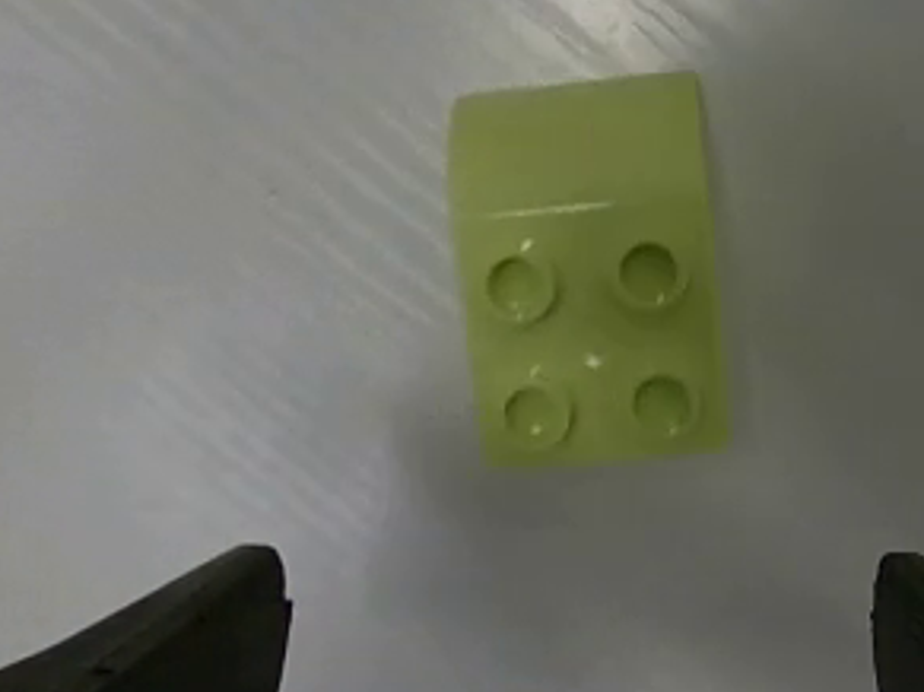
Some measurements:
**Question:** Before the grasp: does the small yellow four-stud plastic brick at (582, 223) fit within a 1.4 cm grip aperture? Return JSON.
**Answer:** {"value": false}

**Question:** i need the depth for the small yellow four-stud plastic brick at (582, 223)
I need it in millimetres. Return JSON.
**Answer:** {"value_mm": 149}

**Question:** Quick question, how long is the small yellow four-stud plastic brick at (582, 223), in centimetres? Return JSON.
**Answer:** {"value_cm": 4.8}

